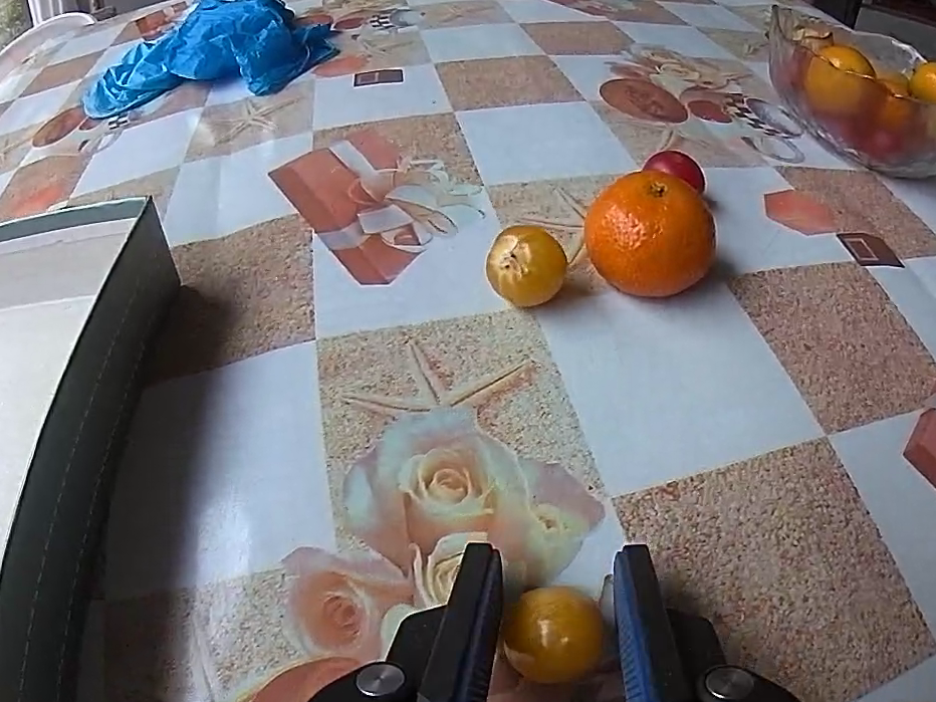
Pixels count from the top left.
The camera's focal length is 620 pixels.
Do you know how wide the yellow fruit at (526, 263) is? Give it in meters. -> 0.024 meters.
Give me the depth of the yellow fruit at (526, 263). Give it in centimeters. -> 16.7 centimeters.
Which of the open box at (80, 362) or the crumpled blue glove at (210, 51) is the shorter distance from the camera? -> The open box.
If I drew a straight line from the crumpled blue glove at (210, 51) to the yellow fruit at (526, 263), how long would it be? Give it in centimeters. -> 25.8 centimeters.
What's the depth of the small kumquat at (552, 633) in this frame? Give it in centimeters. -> 11.1 centimeters.
